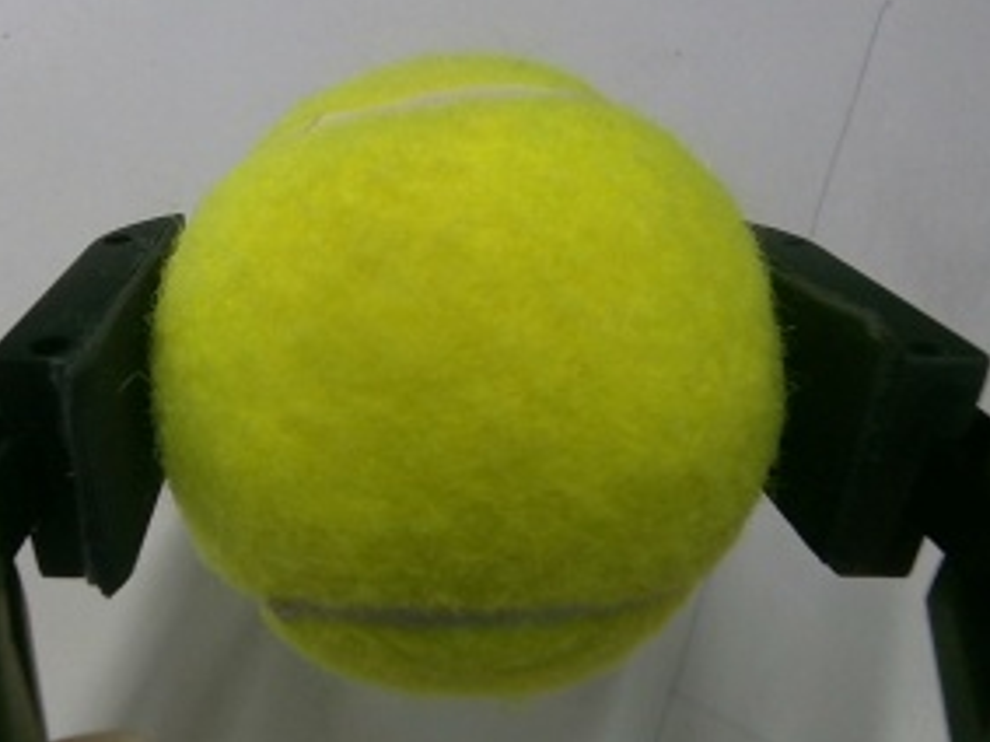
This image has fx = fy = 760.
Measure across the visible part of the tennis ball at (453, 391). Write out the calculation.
True size ≈ 6.3 cm
Opposite edges: (254, 592), (686, 159)
Size in pixels = √((686 − 254)² + (592 − 159)²) = 612 px
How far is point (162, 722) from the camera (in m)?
0.113
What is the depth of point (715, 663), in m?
0.127
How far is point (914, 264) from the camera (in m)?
0.168
